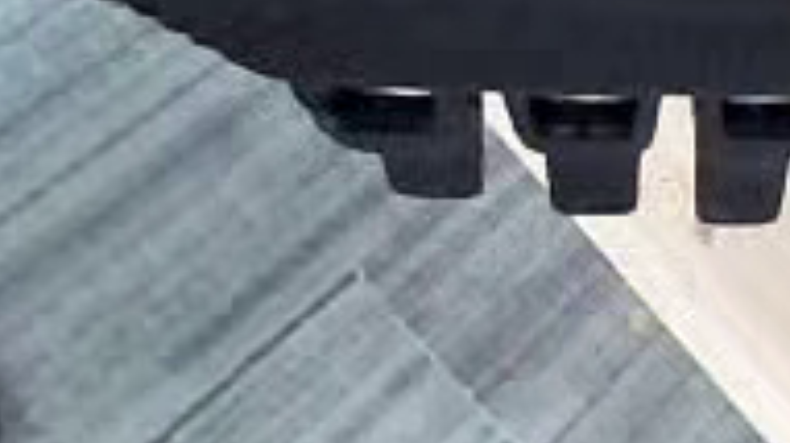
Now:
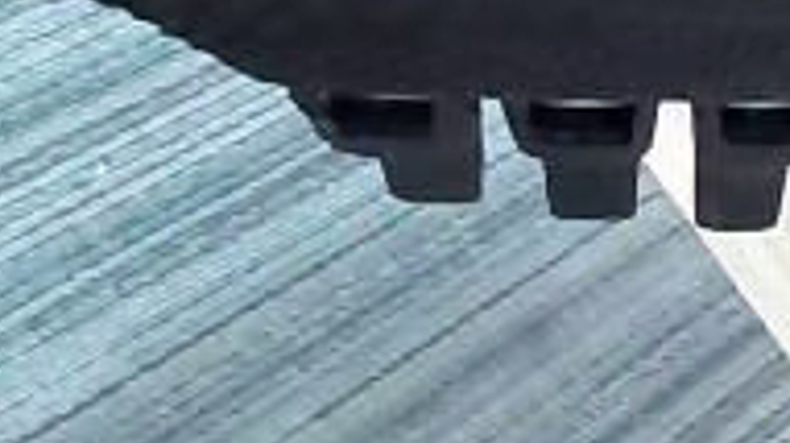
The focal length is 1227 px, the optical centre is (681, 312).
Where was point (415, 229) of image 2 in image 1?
[67, 25]
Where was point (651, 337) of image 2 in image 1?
hidden
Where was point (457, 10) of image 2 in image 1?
on the gripper
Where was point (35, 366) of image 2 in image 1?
out of view
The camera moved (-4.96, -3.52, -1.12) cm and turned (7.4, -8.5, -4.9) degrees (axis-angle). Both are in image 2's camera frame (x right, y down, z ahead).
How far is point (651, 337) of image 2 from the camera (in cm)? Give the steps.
Match in image 1: hidden, so can't triangulate
Depth: about 69.0 cm
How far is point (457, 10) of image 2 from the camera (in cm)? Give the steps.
Match in image 1: it moves with the camera, so can't triangulate
Depth: about 6.3 cm
